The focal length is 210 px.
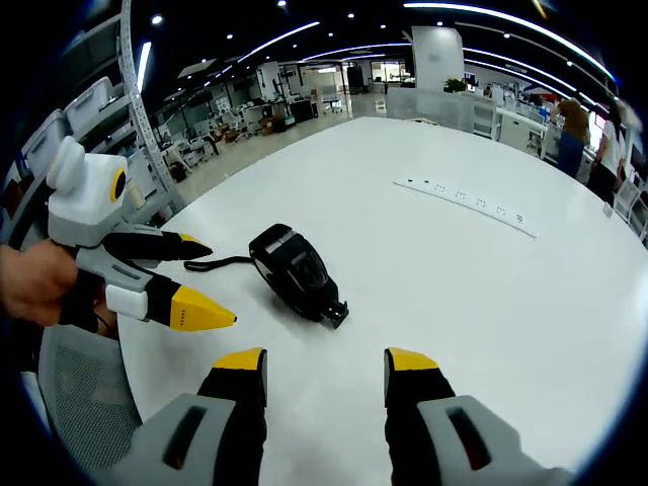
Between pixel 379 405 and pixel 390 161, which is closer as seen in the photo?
pixel 379 405

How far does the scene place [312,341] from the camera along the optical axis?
7.91 inches

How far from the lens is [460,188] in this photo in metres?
0.352

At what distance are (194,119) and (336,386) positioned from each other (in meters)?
6.565

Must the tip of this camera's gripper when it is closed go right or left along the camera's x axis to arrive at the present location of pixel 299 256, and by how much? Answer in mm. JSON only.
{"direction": "left", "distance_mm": 28}

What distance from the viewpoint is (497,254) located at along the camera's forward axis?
23.1 cm

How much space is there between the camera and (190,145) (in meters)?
3.401

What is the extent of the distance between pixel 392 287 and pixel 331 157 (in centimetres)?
42.0

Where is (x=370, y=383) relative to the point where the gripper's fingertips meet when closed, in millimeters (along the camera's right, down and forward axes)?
(34, 57, 37)

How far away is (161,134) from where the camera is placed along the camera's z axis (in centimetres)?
376.4

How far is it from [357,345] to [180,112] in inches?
262.27

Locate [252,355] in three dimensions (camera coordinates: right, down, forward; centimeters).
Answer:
(-3.6, 5.1, 9.0)

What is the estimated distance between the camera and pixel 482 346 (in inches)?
6.22

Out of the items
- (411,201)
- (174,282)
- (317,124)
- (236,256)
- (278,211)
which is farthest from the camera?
(317,124)

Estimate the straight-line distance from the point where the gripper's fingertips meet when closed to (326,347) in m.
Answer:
0.077

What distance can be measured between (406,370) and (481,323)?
16.4 cm

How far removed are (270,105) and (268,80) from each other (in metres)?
1.003

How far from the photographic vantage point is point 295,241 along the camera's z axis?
18.7 cm

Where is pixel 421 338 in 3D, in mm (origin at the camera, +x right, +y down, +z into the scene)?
(91, 87, 182)

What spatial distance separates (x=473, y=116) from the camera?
0.662 m

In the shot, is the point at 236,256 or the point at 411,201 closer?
the point at 236,256

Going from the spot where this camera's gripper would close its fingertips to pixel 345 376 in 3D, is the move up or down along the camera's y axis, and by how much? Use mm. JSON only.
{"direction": "down", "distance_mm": 53}

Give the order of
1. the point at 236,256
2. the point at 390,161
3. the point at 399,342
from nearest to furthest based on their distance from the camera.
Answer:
the point at 399,342, the point at 236,256, the point at 390,161

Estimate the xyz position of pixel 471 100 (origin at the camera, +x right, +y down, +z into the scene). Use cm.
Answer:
(65.2, -67.8, 63.0)

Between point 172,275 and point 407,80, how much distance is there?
623.6 cm

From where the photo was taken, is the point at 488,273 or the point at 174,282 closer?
the point at 174,282

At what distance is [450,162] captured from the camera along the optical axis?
0.439 m
